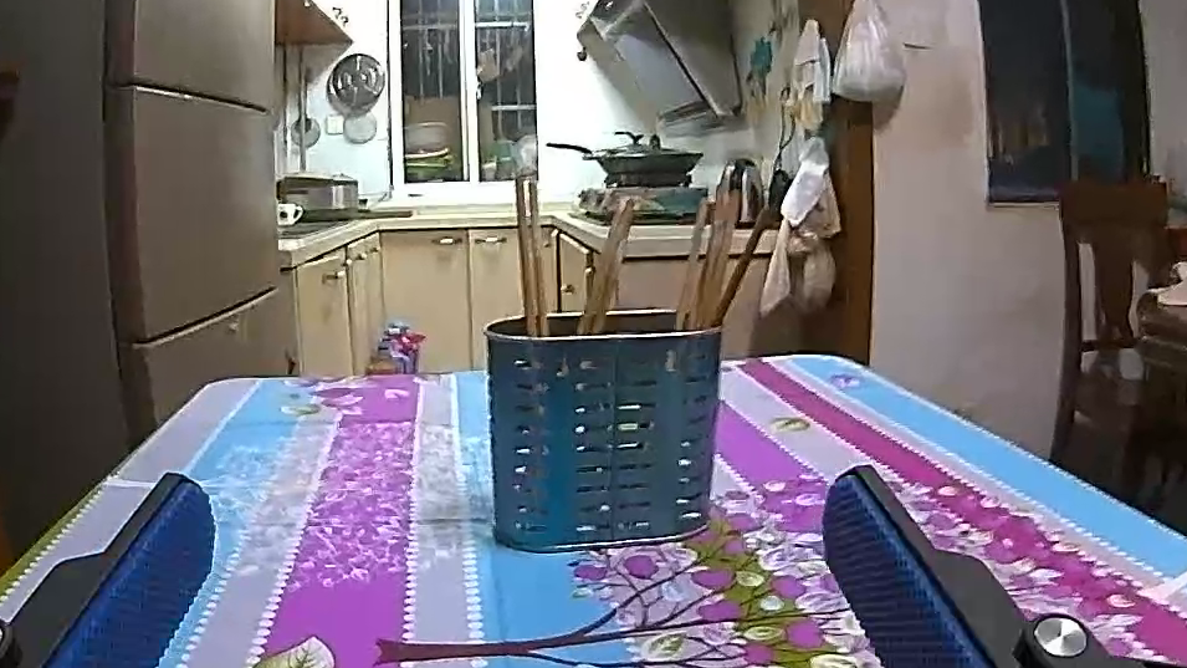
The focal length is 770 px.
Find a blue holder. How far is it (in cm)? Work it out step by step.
Location: (602, 434)
Opposite edges: (489, 437), (715, 428)
Apparent size = √((715 - 489)² + (437 - 428)²) = 226 px
Real size ≈ 14.3 cm
Distance from the camera = focal length × real size / apparent size = 770 × 14.3 / 226 = 48.7 cm
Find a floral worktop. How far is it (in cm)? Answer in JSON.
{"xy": [394, 649], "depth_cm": 35.1}
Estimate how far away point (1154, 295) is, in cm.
101.5
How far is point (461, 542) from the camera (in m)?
0.471
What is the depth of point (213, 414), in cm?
73.1
